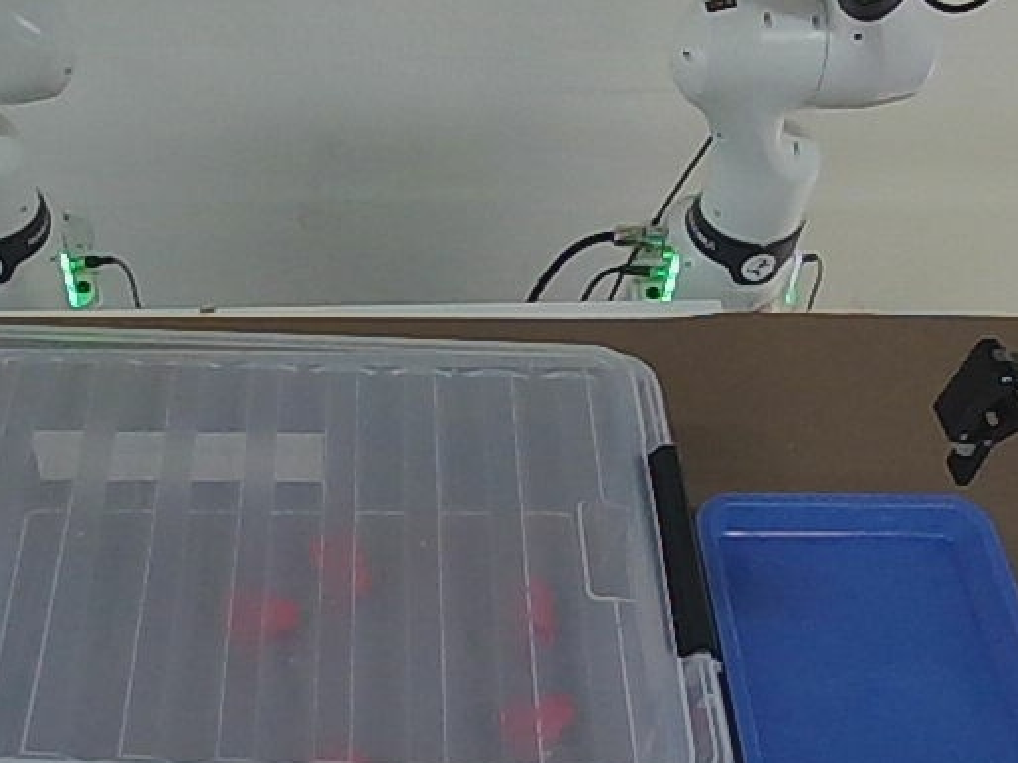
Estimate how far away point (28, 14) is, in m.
1.085
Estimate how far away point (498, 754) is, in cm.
77.4
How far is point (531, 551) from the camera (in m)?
0.862
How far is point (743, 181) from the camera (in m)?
1.239
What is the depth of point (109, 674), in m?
0.798
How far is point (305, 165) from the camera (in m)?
1.845
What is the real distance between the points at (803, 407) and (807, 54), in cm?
32.3
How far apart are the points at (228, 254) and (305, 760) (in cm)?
137.9
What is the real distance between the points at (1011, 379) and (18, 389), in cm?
68.3
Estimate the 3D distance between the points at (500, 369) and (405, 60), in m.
0.921
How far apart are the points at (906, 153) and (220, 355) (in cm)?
137.1
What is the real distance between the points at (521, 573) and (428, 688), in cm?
11.7
